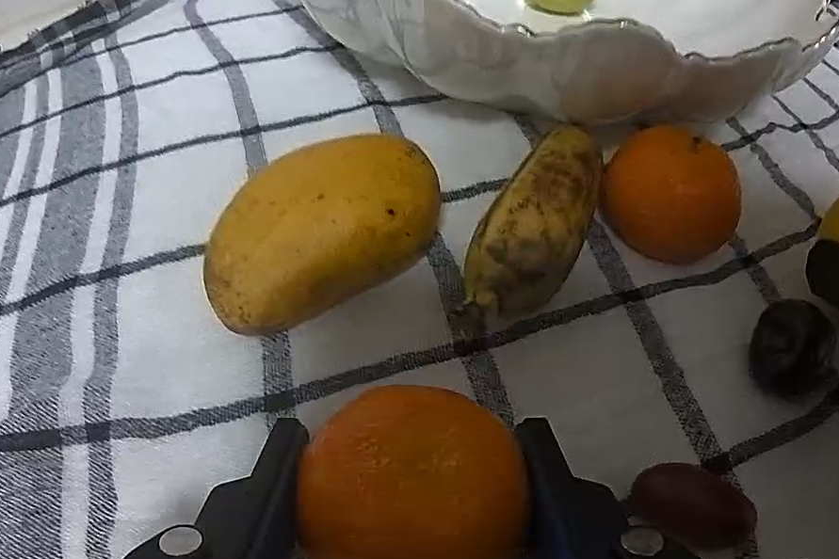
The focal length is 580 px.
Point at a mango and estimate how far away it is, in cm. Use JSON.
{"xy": [323, 231], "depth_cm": 15.0}
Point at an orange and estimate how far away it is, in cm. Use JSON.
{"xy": [412, 499], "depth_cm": 9.0}
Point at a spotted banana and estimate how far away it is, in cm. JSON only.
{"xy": [535, 221], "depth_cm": 15.8}
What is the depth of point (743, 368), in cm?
15.5
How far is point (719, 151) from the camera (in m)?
0.166
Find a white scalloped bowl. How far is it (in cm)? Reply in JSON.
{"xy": [605, 61], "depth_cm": 15.8}
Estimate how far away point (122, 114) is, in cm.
23.9
